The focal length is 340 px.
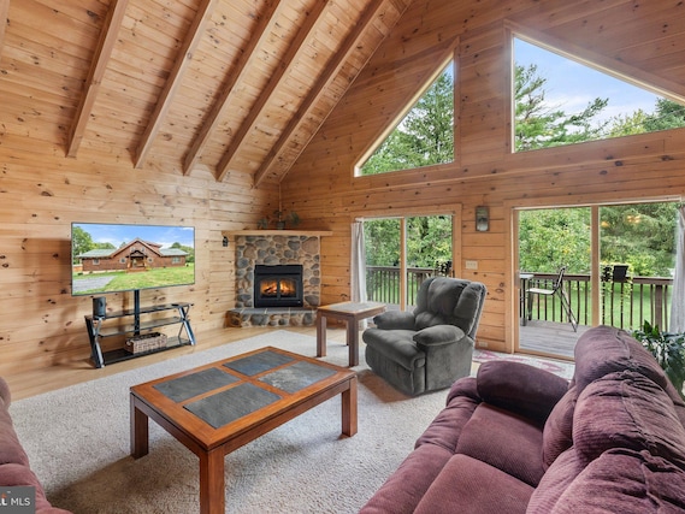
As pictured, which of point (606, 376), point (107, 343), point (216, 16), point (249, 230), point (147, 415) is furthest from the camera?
point (249, 230)

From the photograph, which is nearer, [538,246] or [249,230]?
[538,246]

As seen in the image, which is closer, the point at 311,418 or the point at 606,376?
the point at 606,376

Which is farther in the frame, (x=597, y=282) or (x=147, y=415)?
(x=597, y=282)

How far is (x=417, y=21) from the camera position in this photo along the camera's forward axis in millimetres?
4901

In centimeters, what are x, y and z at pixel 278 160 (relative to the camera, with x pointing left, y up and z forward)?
(116, 175, 620)

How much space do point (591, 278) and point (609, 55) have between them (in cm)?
242

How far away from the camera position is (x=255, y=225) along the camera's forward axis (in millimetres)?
6330

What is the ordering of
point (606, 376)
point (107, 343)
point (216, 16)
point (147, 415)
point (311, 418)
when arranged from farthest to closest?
point (107, 343) → point (216, 16) → point (311, 418) → point (147, 415) → point (606, 376)

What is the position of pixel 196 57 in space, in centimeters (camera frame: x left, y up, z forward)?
(170, 233, 397)

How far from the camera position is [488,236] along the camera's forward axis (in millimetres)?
4489

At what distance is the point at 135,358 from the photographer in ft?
13.8

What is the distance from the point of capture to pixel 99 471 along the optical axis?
2112 mm

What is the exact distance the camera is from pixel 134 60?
3.66 metres

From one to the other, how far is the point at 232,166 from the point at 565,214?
494 centimetres

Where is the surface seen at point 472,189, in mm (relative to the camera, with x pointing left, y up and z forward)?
(-1720, 894, 4580)

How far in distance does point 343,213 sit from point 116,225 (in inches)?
130

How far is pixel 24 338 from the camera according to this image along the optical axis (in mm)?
3803

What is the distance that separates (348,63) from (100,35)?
3.27 meters

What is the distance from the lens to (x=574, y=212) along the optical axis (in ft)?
13.4

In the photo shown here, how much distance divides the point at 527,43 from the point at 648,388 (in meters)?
4.53

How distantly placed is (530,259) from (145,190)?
5319 millimetres

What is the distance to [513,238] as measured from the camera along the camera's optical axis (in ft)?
14.2
